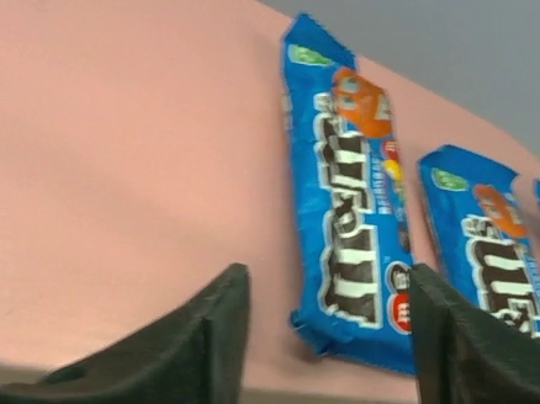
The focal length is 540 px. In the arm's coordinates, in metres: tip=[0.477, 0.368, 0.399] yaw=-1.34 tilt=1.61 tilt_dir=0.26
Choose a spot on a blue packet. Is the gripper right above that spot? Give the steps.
Blue packet: at (351, 317)
Where the gripper would land: (319, 280)
Gap right in the image ≈ 0.014 m
Gap up in the image ≈ -0.005 m
Image right, in the arm's axes = (cos(yaw), sin(yaw)) = (cos(-1.34), sin(-1.34)) = (0.229, -0.973)
Image up, in the arm's axes = (-sin(yaw), cos(yaw)) = (0.973, 0.229)
Move = gap right · image right + gap up · image up = 0.014 · (0.229, -0.973) + (-0.005) · (0.973, 0.229) = (-0.002, -0.015) m
New position = tip + move = (0.477, 0.368) + (-0.002, -0.015) = (0.475, 0.353) m
Distance to move = √((-0.002)² + (-0.015)²) = 0.015 m
Lined up (within 0.02 m)? 0.015 < 0.02, so yes
